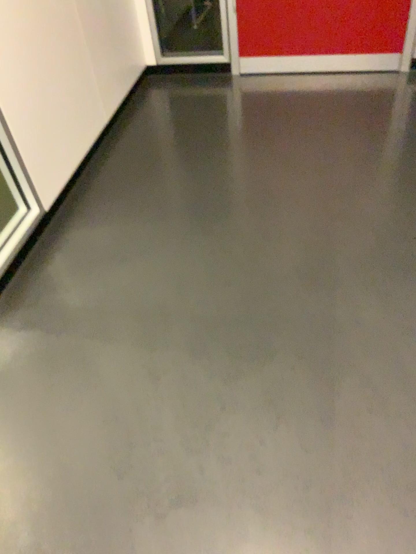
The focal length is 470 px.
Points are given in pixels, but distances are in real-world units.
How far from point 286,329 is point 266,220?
0.55 meters

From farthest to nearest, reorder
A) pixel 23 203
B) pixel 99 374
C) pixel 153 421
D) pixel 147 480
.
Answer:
pixel 23 203
pixel 99 374
pixel 153 421
pixel 147 480

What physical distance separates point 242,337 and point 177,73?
7.02 feet

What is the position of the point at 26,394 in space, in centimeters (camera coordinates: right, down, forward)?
(-55, 37, 141)

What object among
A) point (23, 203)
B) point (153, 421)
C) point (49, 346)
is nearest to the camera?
point (153, 421)

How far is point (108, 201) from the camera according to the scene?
208cm

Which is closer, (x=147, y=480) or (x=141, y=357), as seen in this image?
(x=147, y=480)

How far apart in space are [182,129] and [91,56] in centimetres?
57

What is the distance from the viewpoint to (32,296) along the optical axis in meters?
1.71

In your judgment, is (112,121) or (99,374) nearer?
(99,374)

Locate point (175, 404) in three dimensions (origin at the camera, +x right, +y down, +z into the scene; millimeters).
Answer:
(-90, 384, 1338)

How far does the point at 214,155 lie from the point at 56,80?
78 centimetres

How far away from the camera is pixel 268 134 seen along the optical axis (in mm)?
2359

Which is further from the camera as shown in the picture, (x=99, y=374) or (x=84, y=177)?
(x=84, y=177)

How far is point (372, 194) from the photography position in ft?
6.32

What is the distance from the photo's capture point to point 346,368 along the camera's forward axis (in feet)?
4.48

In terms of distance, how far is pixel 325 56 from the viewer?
108 inches

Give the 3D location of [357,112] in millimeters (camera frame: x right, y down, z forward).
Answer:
(785, -829, 2434)

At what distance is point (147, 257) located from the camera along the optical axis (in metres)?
1.79

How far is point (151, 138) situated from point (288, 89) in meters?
0.90

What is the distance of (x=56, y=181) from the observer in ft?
6.76

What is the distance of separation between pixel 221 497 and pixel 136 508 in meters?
0.21

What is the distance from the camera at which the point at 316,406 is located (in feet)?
4.23
